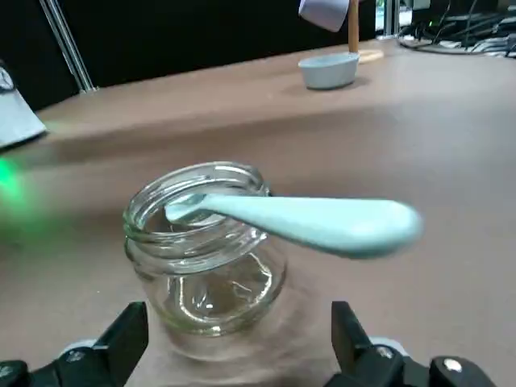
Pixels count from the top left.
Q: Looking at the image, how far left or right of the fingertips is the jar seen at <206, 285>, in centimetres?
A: left: 2 centimetres
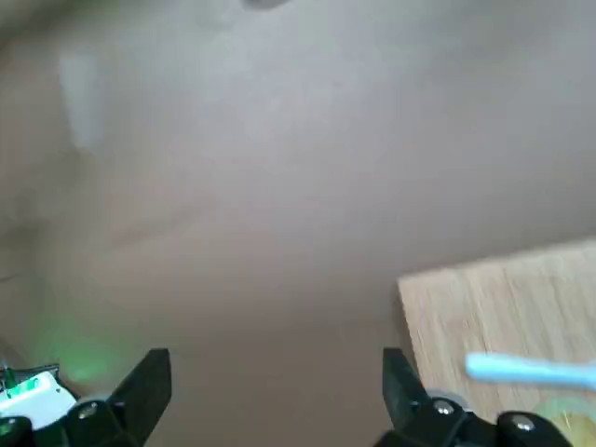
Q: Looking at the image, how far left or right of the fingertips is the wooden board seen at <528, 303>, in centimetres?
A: right: 24 centimetres
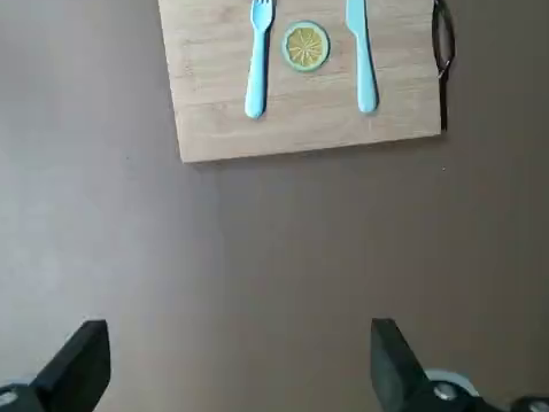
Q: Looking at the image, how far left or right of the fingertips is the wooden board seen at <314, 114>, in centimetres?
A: right: 7 centimetres
